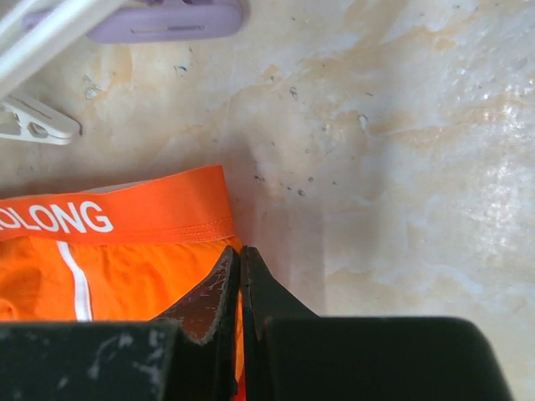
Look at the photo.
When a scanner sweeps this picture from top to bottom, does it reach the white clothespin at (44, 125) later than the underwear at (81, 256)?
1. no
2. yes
1.
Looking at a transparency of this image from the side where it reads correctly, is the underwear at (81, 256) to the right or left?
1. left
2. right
1.
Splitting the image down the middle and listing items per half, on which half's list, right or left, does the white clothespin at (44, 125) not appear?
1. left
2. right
2.
